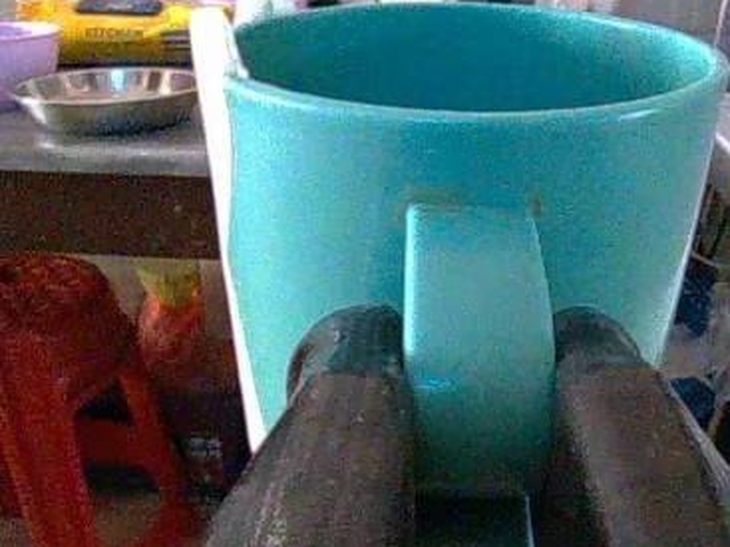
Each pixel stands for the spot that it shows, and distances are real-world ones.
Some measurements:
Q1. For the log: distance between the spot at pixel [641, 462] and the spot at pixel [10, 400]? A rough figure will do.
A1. 93 cm

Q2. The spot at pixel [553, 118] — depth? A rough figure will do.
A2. 9 cm

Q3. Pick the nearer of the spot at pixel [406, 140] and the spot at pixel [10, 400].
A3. The spot at pixel [406, 140]

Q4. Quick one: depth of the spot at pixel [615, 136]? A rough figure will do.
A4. 9 cm

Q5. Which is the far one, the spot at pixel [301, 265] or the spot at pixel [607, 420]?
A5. The spot at pixel [301, 265]

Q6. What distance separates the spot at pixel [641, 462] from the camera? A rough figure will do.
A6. 6 cm

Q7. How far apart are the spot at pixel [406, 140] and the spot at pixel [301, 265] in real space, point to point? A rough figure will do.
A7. 3 cm

